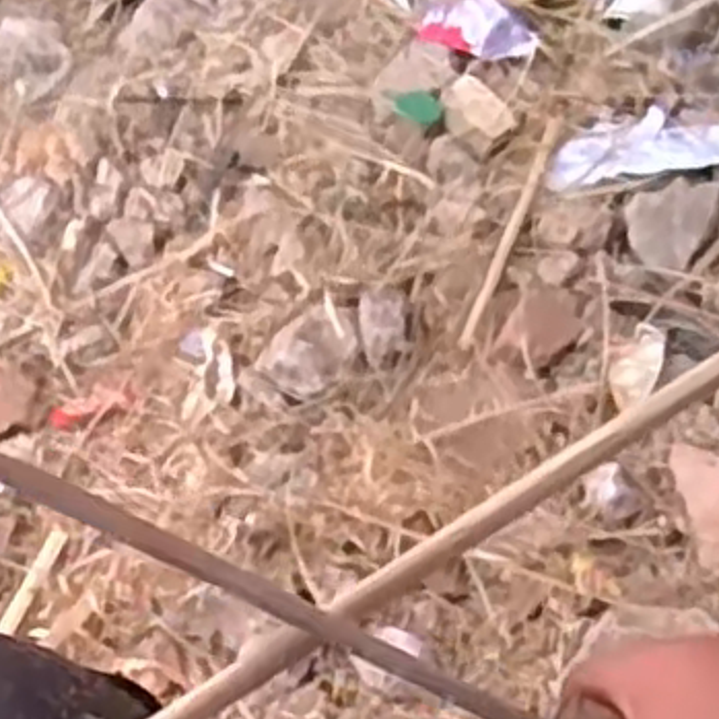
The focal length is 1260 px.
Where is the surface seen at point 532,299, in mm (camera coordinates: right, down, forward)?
(137, -46, 1007)

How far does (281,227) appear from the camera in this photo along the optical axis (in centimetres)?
108.3

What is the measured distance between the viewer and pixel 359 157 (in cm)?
112.9

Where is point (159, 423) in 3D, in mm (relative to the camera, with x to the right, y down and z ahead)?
(-154, 50, 969)

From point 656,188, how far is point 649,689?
29.19 inches

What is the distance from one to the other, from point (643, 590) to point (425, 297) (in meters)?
0.297

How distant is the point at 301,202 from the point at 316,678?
444 mm

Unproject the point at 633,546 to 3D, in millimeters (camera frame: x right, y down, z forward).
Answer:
(195, 134, 886)

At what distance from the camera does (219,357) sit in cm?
100.0

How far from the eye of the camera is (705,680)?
35.2 centimetres

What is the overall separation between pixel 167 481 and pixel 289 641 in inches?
21.55

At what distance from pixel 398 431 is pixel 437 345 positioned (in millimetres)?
84

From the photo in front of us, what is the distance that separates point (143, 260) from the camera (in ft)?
3.547

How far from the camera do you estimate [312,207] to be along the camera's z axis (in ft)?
3.612

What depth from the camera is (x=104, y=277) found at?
1077 millimetres

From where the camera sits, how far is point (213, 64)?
123.1 centimetres

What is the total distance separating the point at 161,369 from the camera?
1003mm
